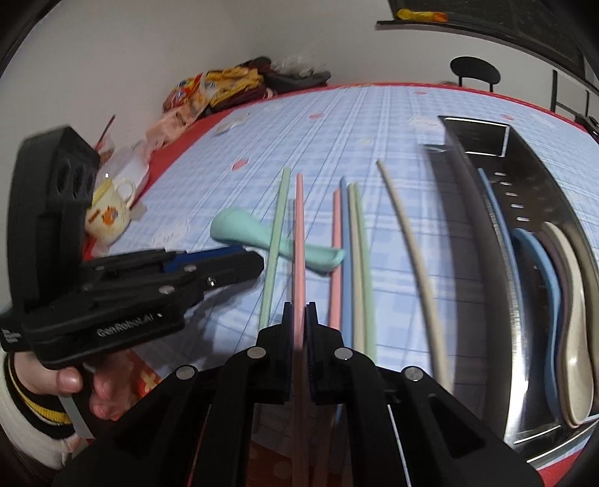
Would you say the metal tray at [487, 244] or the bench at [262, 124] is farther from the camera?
The bench is the more distant one.
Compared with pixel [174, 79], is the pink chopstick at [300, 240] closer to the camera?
yes
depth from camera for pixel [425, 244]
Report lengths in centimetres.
Maybe 14.5 centimetres.
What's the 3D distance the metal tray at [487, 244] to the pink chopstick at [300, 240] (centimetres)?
Around 12.6 centimetres, point to point.
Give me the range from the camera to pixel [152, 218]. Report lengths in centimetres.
It's roughly 30.0 centimetres from the lens.
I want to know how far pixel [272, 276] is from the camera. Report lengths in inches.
Estimated at 6.5 inches.
